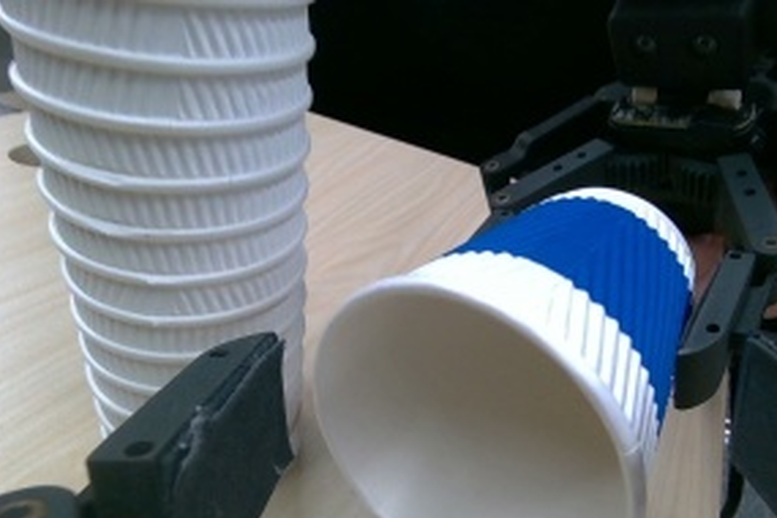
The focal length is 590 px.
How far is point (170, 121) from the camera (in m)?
0.14
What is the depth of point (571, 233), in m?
0.13
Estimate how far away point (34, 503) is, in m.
0.06
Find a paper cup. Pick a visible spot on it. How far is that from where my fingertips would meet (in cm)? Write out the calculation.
Where the fingertips would meet: at (503, 366), depth ≈ 11.4 cm
Paper cup: at (494, 358), depth ≈ 12.0 cm
Ahead = object depth - fingertip depth = 12.0 - 11.4 = 0.6 cm
Right of the fingertips ≈ -0.1 cm
Down from the fingertips ≈ -0.1 cm
Straight-line distance = √(ahead² + right² + down²) = √(0.6² + (-0.1)² + (-0.1)²) = 0.6 cm
